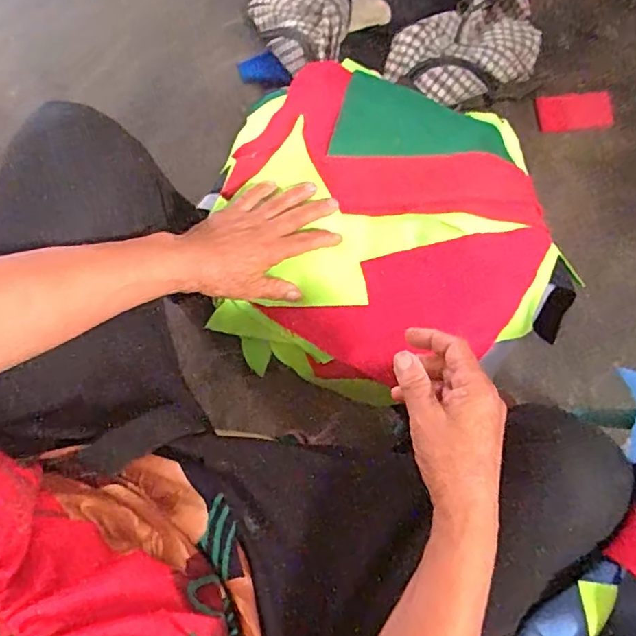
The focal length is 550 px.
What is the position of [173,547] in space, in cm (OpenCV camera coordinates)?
(-9.2, 14.6, 34.9)

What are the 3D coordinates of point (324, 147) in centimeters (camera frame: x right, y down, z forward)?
(0.6, -17.0, 54.8)

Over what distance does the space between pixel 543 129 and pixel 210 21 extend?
1.958ft

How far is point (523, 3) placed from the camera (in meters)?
0.897

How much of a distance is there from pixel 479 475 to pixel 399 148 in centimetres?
35.1

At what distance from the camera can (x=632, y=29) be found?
0.935 m

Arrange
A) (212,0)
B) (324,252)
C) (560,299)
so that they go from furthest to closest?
(212,0), (560,299), (324,252)

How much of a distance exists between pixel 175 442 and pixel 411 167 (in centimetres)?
34.3

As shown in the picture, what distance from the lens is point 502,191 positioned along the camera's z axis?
54.5 cm

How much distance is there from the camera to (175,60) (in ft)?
3.092

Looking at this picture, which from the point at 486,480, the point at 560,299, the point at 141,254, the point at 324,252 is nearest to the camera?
the point at 486,480

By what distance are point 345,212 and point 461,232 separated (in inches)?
4.52

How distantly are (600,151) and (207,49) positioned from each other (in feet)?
2.253

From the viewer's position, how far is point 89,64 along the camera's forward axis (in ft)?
3.086

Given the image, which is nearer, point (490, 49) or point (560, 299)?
point (560, 299)

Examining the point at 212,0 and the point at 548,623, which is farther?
the point at 212,0

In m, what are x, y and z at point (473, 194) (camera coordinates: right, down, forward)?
(0.152, -0.121, 0.539)

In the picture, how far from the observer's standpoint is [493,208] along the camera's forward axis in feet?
1.779

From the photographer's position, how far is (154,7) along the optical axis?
3.156ft

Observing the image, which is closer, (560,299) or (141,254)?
(141,254)

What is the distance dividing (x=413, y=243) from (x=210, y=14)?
674mm

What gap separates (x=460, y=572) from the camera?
31.8 cm

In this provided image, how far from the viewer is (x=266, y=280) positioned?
1.684 ft
